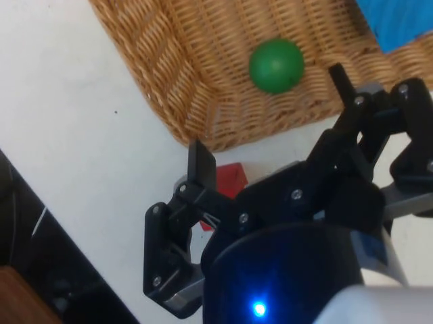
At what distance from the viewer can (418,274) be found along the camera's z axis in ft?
1.551

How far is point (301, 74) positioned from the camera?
329 mm

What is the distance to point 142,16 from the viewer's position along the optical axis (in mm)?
328

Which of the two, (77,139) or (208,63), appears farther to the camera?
(77,139)

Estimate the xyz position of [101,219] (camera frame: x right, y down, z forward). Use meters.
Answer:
(-0.147, 0.064, 0.520)

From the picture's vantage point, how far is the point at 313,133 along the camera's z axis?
1.302 ft

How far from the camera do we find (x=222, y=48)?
352 millimetres

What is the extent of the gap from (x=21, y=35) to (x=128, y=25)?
0.145 m

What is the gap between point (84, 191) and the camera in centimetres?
49.8

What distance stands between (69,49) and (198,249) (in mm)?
273

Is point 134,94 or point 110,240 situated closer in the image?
point 134,94

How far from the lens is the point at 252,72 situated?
329mm

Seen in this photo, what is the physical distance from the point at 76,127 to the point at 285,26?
0.247 metres

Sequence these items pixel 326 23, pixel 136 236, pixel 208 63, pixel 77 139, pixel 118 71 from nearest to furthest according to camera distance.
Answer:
pixel 326 23
pixel 208 63
pixel 118 71
pixel 77 139
pixel 136 236

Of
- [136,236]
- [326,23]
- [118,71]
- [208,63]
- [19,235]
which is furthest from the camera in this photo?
[19,235]

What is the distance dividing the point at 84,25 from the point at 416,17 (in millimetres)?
275

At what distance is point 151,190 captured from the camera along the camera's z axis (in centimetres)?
47.6

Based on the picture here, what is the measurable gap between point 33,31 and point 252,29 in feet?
0.689

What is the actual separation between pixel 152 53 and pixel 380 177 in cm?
24.9

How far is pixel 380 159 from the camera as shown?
1.312 ft

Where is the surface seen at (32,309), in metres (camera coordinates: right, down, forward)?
(-0.323, 0.244, 0.722)

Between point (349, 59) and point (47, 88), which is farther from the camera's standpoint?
point (47, 88)

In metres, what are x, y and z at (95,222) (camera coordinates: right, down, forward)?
(-0.155, 0.068, 0.525)
